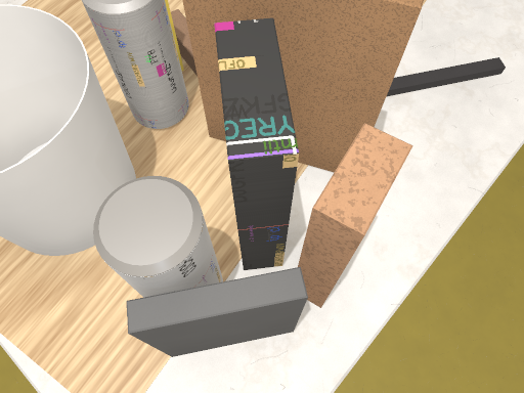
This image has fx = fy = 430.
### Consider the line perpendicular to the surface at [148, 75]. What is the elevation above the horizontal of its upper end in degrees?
Approx. 0°

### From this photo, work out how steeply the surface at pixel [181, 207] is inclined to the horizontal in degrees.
Approx. 0°

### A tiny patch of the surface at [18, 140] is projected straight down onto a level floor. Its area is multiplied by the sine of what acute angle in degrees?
Approx. 4°

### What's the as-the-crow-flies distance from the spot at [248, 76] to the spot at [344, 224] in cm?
Approx. 8 centimeters

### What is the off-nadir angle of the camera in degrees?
Approx. 26°

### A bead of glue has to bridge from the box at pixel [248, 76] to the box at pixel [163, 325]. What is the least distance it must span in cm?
Approx. 3 centimeters

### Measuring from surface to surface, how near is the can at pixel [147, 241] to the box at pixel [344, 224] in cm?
Approx. 5 centimeters

